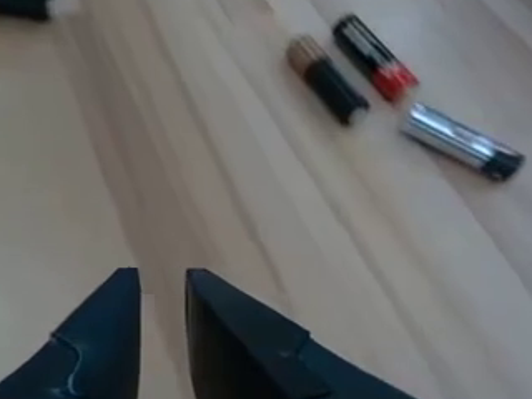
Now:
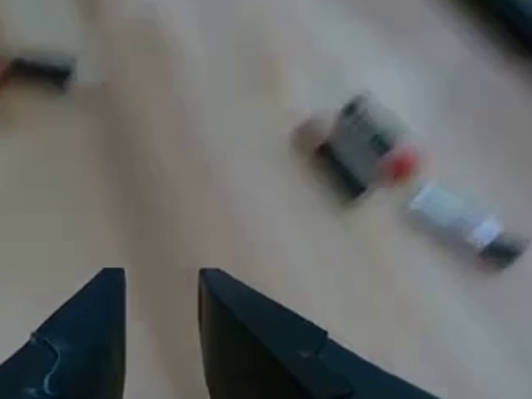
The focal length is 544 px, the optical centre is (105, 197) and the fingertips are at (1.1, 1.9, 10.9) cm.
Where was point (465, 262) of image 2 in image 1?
[465, 177]
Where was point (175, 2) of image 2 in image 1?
out of view
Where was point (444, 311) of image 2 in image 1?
[443, 228]
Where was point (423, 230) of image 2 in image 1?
[420, 147]
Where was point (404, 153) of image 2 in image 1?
[398, 72]
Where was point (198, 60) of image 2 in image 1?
out of view
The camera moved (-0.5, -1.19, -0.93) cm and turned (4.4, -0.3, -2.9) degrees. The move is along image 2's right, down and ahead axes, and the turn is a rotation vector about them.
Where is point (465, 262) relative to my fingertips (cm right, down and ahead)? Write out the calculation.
Match in image 1: (465, 177)
Lens distortion: small
Corrected for the turn = (465, 177) rotated by (-4.4, 0.3, 2.9) degrees = (469, 237)
Parallax in y = 237 − 262 = -25 px
Pixels from centre = 237 − 197 = 40 px
Depth = (focal length × move down − pixels from centre × move ahead) / parallax = (544 × (-1.19) − 40 × (-0.93)) / (-25) = (-647.36 − (-37.2)) / (-25) = -610.16 / (-25) = 24.4 cm
Right of the camera ≈ 16.4 cm
Down from the camera ≈ 3.0 cm
Offset = (right, down, depth) − fingertips = (16.4, 3.0, 24.4) − (1.1, 1.9, 10.9) = (15.3, 1.1, 13.5) cm
Between the fingers? no
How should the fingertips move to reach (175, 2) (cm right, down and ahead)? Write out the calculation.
Match in image 1: out of view, so can't triangulate
Depth by eye ≈ 33.6 cm
Right of the camera = (x − centre x) × depth / focal length = (175 − 105) × 33.6 / 544 = 4.3 cm
Down from the camera = (y − centre y) × depth / focal length = (2 − 197) × 33.6 / 544 = -12.0 cm
Offset = (right, down, depth) − fingertips = (4.3, -12.0, 33.6) − (1.1, 1.9, 10.9) = (3.2, -13.9, 22.7) cm
Between the fingers? no
